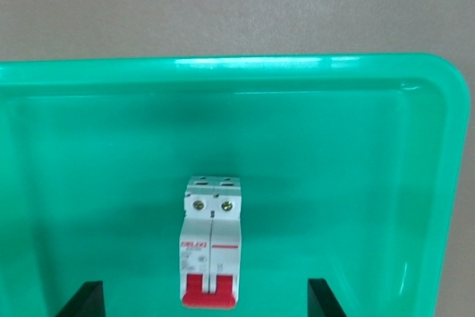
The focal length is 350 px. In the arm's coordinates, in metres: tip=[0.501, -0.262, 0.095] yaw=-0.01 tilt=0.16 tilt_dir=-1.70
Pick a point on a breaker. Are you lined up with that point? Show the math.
Breaker: at (209, 243)
Going straight down, the gripper lands at: (210, 247)
Error right in the image ≈ 0.000 m
Error up in the image ≈ 0.002 m
Image right, in the arm's axes = (cos(yaw), sin(yaw)) = (cos(-0.01), sin(-0.01)) = (1.000, -0.010)
Image up, in the arm's axes = (-sin(yaw), cos(yaw)) = (0.010, 1.000)
Move = error right × image right + error up × image up = 0.000 × (1.000, -0.010) + 0.002 × (0.010, 1.000) = (0.000, 0.002) m
Goal = tip + move = (0.501, -0.262) + (0.000, 0.002) = (0.501, -0.260) m
Length of the move = √(0.000² + 0.002²) = 0.002 m
Lined up (within 0.02 m)? 0.002 < 0.02, so yes
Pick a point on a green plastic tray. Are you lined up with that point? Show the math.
Green plastic tray: at (76, 154)
Going straight down, the gripper lands at: (210, 247)
Error right in the image ≈ -0.100 m
Error up in the image ≈ 0.038 m
Image right, in the arm's axes = (cos(yaw), sin(yaw)) = (cos(-0.01), sin(-0.01)) = (1.000, -0.010)
Image up, in the arm's axes = (-sin(yaw), cos(yaw)) = (0.010, 1.000)
Move = error right × image right + error up × image up = -0.100 × (1.000, -0.010) + 0.038 × (0.010, 1.000) = (-0.100, 0.039) m
Goal = tip + move = (0.501, -0.262) + (-0.100, 0.039) = (0.401, -0.223) m
Length of the move = √((-0.100)² + 0.039²) = 0.107 m
Lined up (within 0.02 m)? 0.107 ≥ 0.02, so no
